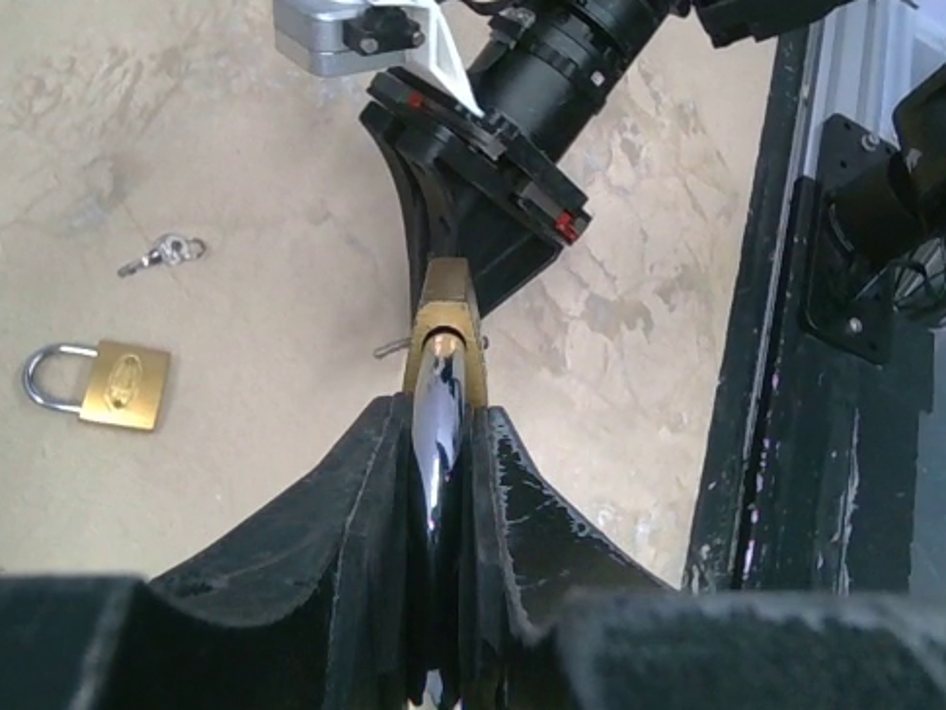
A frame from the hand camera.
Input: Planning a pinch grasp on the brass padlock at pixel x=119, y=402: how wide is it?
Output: 3.6 centimeters
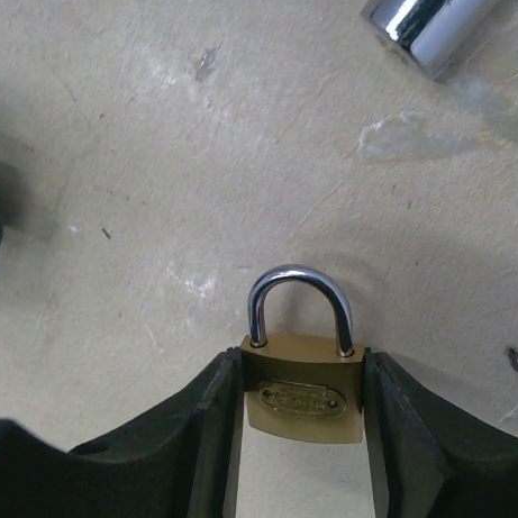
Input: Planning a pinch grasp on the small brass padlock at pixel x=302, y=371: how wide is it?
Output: 3.5 centimeters
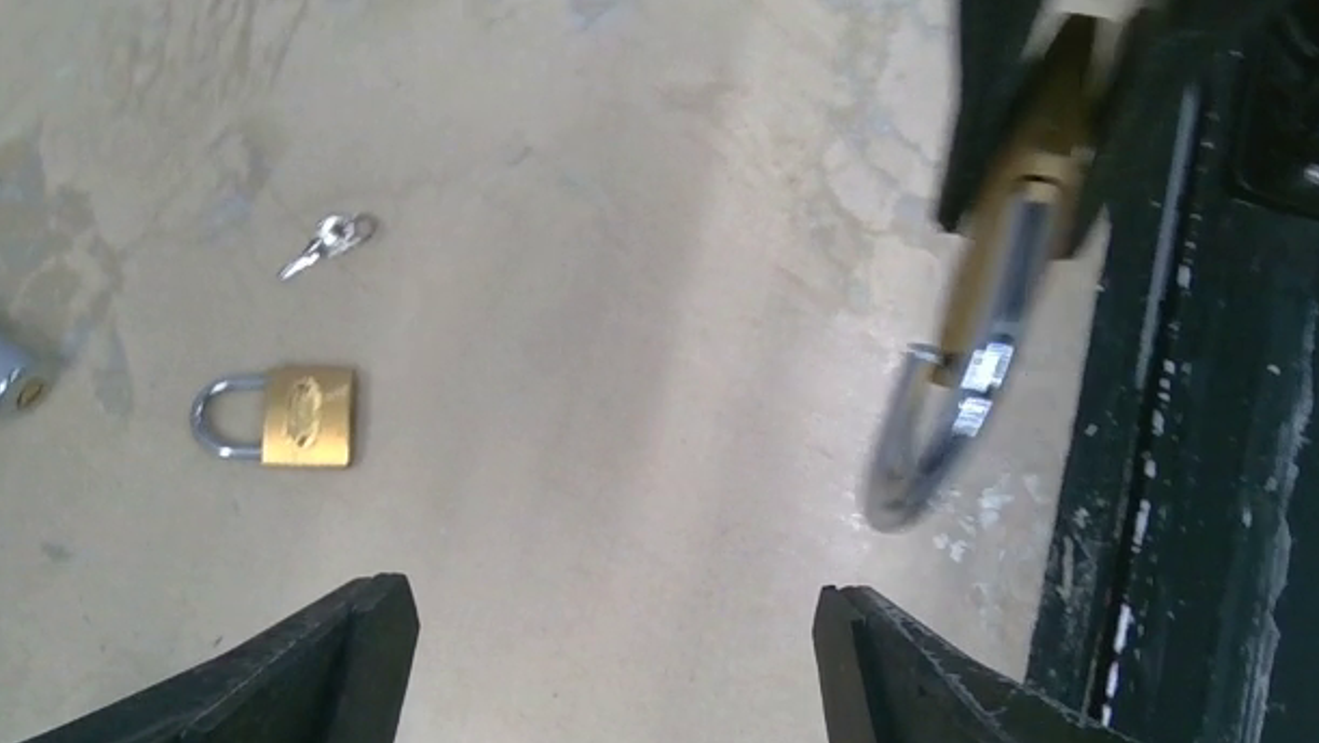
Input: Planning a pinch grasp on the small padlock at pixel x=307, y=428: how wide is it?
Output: 3.5 centimeters
